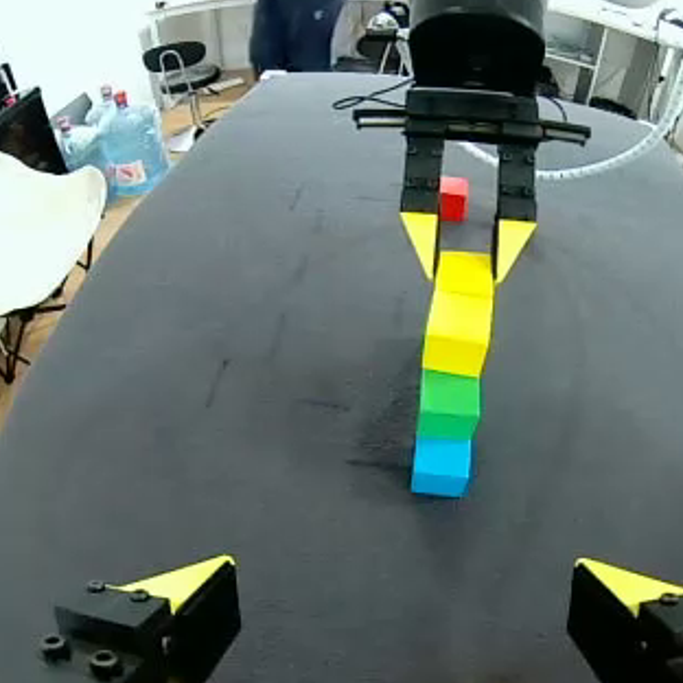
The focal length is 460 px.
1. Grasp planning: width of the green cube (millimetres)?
30 mm.
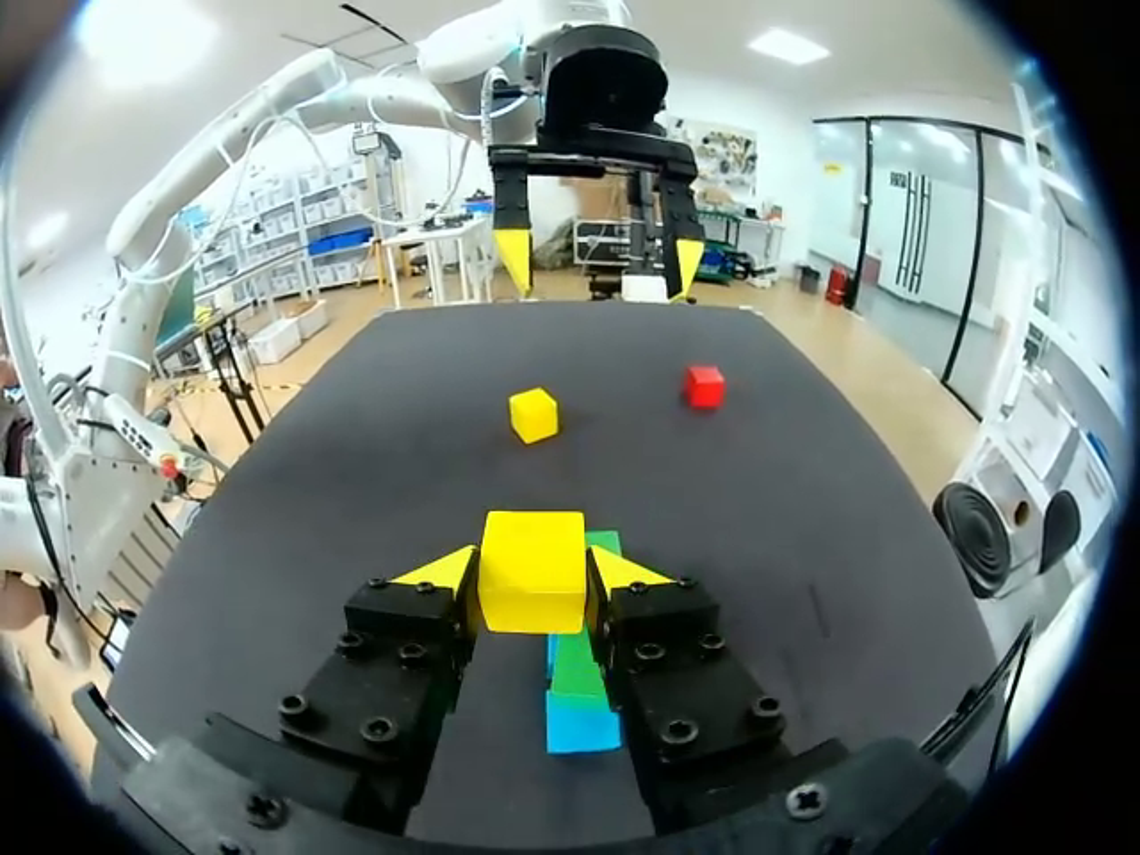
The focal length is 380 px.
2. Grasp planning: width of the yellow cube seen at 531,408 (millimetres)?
40 mm.
